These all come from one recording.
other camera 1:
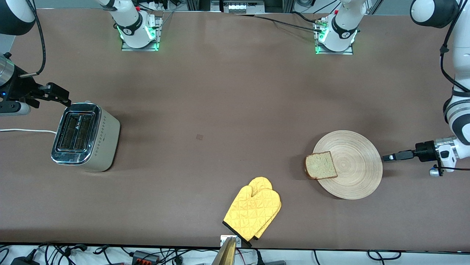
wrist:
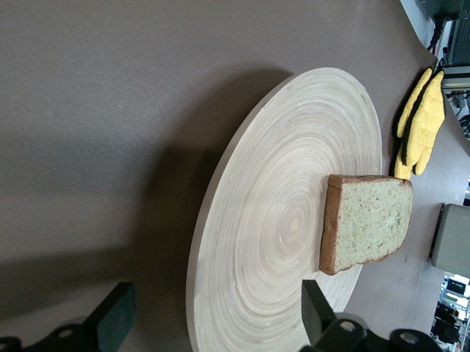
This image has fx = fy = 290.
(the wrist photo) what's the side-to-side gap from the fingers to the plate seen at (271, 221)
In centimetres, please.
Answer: Right by 4.1 cm
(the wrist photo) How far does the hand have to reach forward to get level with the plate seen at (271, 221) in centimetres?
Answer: About 9.0 cm
